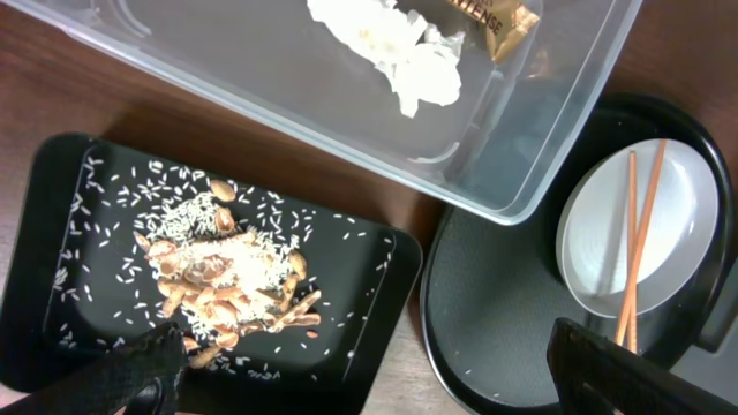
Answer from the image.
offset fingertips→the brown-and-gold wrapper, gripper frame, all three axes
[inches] Right by 4.1 in, up by 3.0 in, forward by 9.6 in.
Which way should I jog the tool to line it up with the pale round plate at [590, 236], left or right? Right.
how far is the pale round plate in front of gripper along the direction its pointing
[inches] 10.2 in.
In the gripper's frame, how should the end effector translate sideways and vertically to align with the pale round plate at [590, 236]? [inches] Right by 8.9 in, down by 4.8 in.
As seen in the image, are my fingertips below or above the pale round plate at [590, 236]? Below.
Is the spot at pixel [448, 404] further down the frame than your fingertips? Yes.
